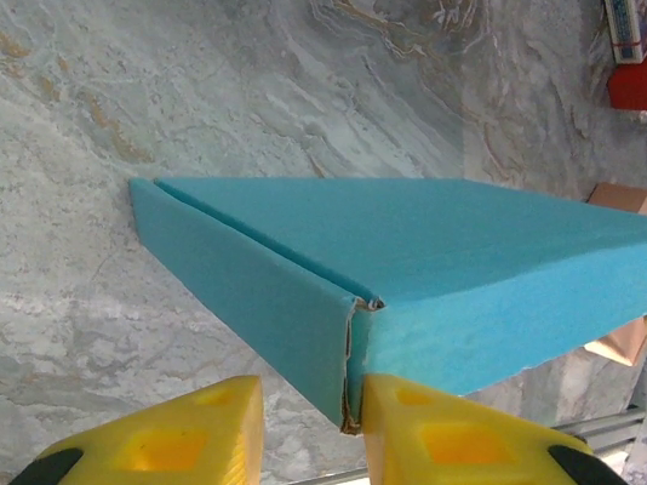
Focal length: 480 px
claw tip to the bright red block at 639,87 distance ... 39.4 centimetres
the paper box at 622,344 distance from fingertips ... 44.5 centimetres
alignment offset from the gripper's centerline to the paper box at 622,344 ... 28.3 centimetres to the right, 21.2 centimetres down
